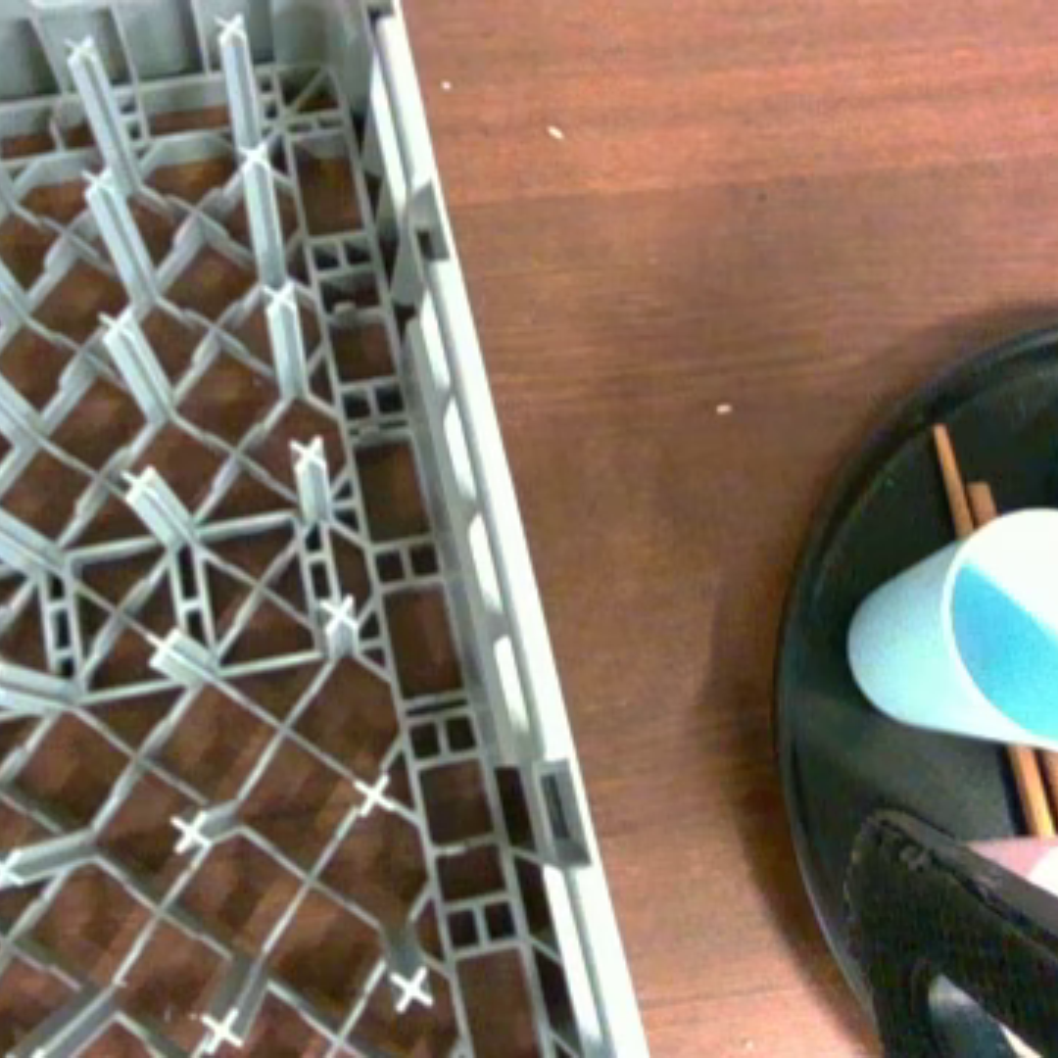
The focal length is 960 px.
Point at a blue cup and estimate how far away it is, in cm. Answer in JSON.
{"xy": [1015, 645], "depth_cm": 34.1}
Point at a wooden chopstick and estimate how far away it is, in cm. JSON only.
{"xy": [1027, 774], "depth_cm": 36.7}
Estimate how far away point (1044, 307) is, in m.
0.427
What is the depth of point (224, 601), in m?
0.370
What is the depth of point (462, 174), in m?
0.432
